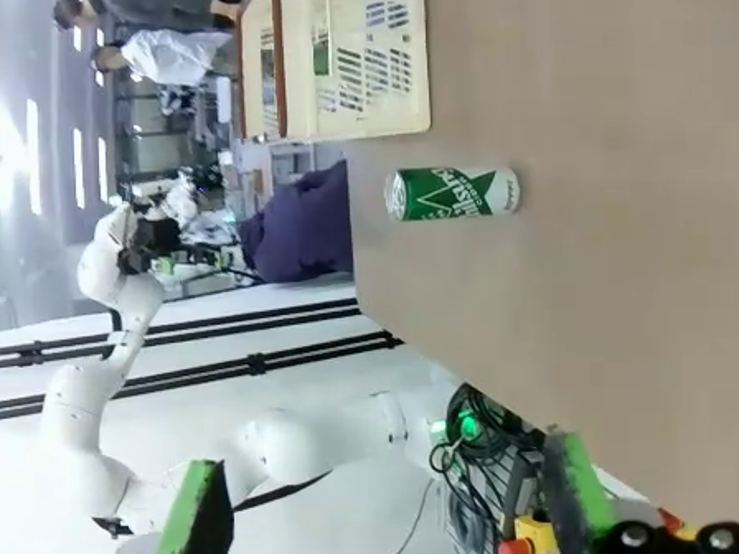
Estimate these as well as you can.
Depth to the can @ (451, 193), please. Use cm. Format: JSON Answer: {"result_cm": 56.7}
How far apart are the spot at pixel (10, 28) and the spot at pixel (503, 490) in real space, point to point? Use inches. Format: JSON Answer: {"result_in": 187.0}
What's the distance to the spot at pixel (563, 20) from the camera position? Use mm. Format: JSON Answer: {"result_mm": 497}
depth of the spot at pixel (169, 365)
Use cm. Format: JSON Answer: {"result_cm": 162.5}
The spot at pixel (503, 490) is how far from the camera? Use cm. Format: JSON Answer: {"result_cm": 92.4}
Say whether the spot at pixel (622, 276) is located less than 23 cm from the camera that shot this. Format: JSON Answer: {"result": false}
